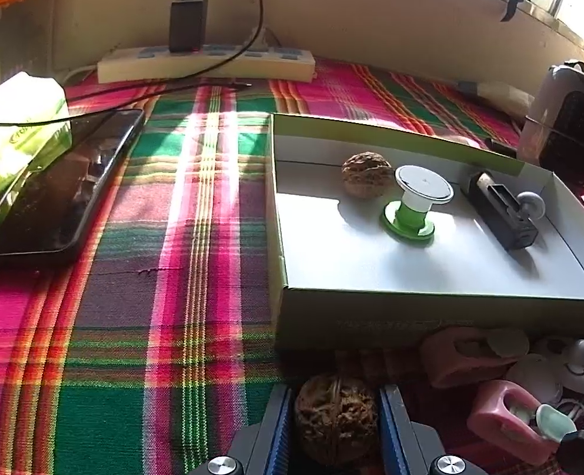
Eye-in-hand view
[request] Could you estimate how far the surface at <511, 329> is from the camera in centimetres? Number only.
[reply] 13.6
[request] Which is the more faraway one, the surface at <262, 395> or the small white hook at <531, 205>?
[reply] small white hook at <531, 205>
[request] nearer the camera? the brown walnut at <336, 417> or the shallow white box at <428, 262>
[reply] brown walnut
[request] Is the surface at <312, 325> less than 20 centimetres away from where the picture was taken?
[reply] yes
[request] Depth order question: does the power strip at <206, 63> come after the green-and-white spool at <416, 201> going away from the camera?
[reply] yes
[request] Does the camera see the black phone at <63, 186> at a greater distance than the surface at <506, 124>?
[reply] no
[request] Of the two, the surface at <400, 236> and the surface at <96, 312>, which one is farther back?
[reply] surface at <400, 236>
